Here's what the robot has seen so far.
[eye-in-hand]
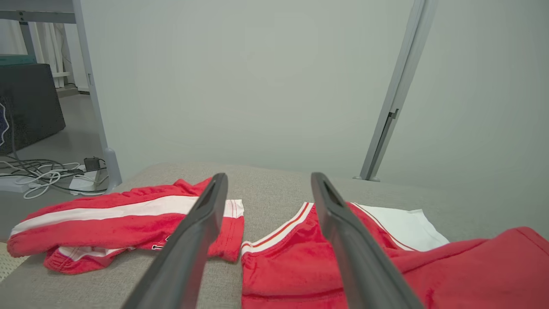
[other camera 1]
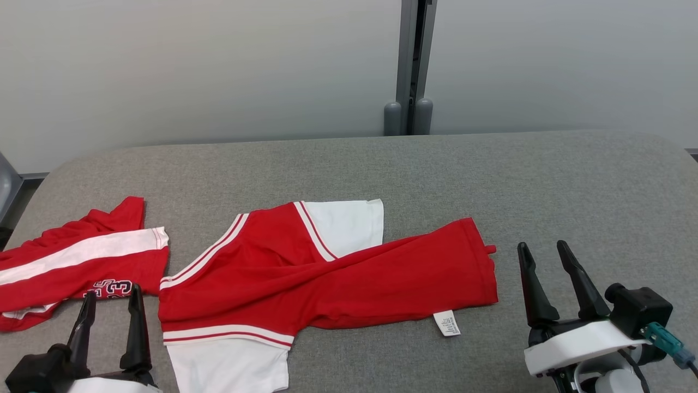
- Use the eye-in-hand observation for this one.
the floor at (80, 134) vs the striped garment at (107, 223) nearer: striped garment
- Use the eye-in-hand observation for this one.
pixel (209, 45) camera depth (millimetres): 615
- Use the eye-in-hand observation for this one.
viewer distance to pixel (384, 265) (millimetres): 59
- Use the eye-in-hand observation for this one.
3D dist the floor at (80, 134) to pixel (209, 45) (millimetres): 1474
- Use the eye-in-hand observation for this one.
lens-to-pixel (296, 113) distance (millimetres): 697
